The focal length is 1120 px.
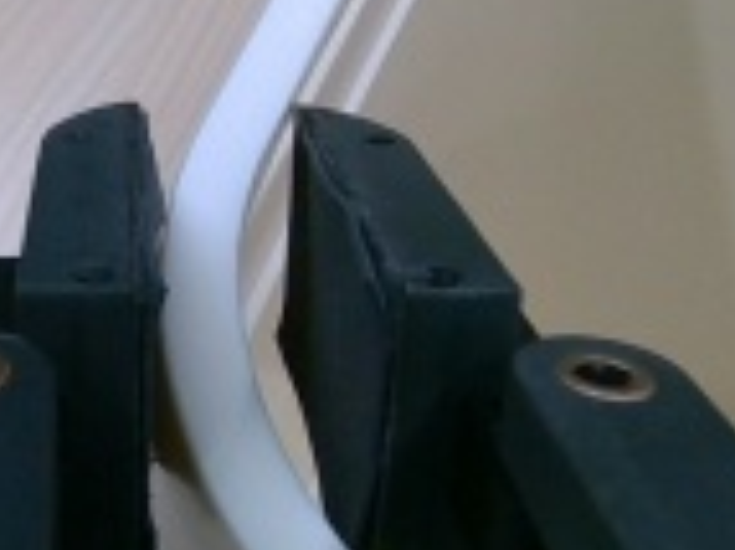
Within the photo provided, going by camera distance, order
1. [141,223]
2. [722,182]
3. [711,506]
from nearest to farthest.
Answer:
[711,506] < [141,223] < [722,182]

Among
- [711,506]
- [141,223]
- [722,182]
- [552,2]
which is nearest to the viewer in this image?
[711,506]

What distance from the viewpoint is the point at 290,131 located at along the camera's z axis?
0.118 metres

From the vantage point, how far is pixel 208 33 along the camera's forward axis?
0.539 metres

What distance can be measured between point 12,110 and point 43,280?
443 millimetres

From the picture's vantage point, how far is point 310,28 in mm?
131

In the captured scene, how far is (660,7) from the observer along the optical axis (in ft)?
0.810

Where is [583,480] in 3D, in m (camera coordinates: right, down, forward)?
(0.011, 0.011, 0.066)

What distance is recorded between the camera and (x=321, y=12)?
13.4cm

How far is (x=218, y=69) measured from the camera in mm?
527

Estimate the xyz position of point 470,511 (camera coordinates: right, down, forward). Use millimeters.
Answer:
(7, 16, 85)

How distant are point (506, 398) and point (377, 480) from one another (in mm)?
13

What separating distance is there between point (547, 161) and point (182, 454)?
0.603 feet

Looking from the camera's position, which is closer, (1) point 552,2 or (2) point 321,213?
(2) point 321,213

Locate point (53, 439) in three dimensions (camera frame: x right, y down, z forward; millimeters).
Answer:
(-18, 10, 65)

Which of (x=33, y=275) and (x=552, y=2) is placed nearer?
(x=33, y=275)

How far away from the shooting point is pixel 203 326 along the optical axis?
9.3 cm

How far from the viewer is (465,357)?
81mm

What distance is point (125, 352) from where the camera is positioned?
0.079m

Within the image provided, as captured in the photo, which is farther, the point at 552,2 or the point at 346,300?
the point at 552,2

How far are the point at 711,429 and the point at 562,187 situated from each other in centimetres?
19.8
